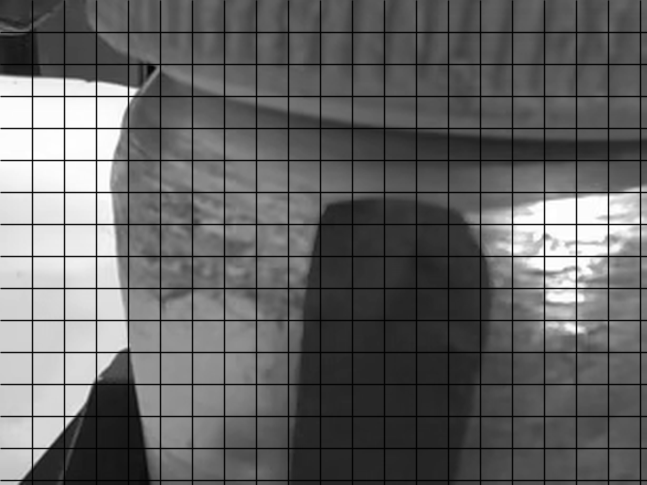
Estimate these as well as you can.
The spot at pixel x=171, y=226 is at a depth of six centimetres.
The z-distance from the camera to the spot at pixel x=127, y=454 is seven centimetres.
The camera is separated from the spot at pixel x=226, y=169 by six centimetres.
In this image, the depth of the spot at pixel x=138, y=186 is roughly six centimetres.
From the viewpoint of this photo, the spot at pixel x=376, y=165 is five centimetres away.
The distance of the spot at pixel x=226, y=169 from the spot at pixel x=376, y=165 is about one centimetre.
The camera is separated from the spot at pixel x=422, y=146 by five centimetres.
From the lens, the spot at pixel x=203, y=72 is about five centimetres away.
